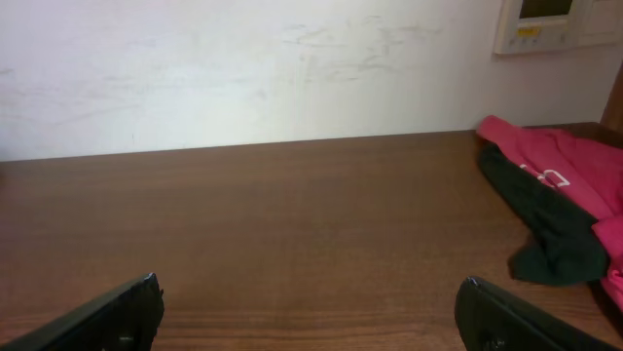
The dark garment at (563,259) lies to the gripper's right.
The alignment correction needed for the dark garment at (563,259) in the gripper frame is 248 mm to the right and 132 mm down.
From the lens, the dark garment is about 306 mm away.
